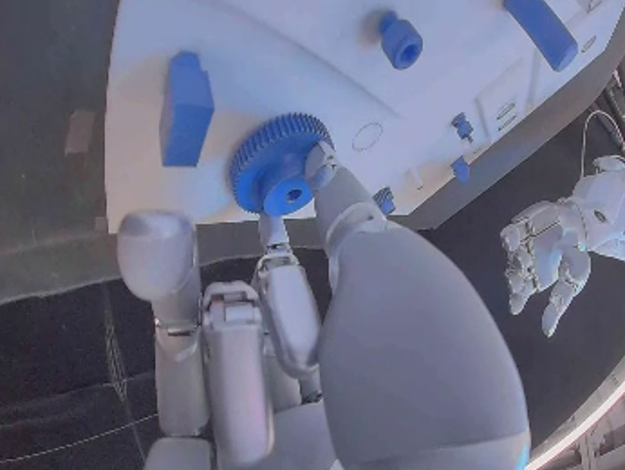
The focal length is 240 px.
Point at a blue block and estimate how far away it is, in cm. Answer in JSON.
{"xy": [185, 107], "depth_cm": 5.2}
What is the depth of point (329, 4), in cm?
6.7
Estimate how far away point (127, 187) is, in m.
0.088
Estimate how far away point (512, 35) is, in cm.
10.9
